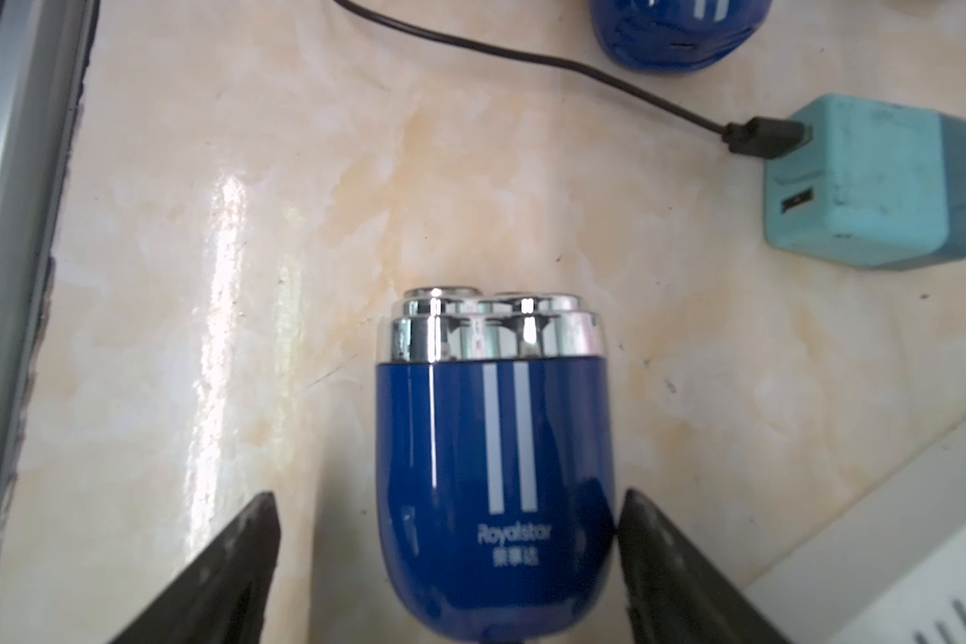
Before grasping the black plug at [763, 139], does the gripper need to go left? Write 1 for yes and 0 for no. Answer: 0
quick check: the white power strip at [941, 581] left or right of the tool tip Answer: Going by the photo, right.
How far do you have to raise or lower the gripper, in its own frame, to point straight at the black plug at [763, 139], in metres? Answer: Go 0.063 metres up.
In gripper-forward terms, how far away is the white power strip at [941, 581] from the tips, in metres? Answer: Around 0.007 metres forward.
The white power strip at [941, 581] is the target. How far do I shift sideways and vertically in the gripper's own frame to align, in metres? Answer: Shift 0.128 metres right and 0.029 metres down.
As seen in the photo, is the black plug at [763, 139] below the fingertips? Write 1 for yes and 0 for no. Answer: 0.
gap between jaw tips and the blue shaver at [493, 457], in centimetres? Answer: Close to 2.1 centimetres.
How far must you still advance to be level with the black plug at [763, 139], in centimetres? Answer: About 7.4 centimetres along the axis.
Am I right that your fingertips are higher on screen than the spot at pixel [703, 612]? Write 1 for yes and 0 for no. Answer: 1.
